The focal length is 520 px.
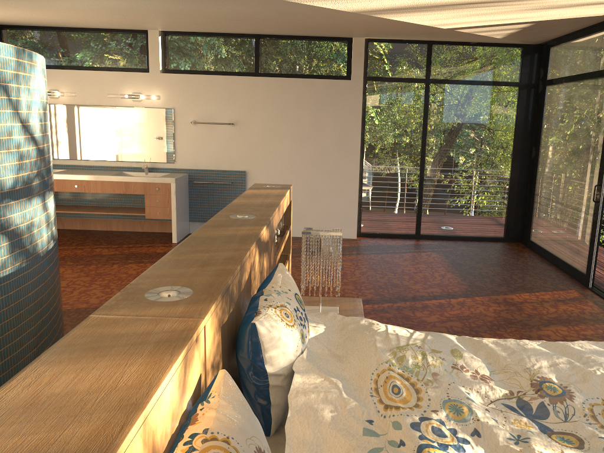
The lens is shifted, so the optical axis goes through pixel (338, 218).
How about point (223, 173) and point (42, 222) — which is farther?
point (223, 173)

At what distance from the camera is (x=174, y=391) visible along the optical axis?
115 centimetres

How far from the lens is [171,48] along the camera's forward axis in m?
6.35

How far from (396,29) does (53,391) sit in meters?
4.00

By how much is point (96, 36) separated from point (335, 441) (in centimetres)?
632

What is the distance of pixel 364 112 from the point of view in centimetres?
652

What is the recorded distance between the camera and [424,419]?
1.57 m

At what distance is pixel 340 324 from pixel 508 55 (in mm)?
5274

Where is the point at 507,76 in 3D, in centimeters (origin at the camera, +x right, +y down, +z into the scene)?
(209, -175, 645)

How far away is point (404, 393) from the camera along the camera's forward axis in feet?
5.50

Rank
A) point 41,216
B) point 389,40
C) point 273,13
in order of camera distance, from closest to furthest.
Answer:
point 41,216 < point 273,13 < point 389,40

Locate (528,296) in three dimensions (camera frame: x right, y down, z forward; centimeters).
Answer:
(171, 70, 469)

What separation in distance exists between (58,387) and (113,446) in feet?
0.84

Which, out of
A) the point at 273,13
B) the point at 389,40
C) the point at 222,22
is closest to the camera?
the point at 273,13

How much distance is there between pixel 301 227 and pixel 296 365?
496 centimetres

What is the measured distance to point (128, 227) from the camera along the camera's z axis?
6662 millimetres

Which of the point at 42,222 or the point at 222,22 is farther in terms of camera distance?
the point at 222,22

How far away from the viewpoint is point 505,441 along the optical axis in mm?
1544

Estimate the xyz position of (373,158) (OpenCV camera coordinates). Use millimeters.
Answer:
(448, -767, 6632)

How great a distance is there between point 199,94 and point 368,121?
2099 mm

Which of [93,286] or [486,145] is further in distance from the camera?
[486,145]

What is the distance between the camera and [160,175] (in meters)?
6.47

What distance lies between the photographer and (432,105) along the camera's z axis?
651 centimetres
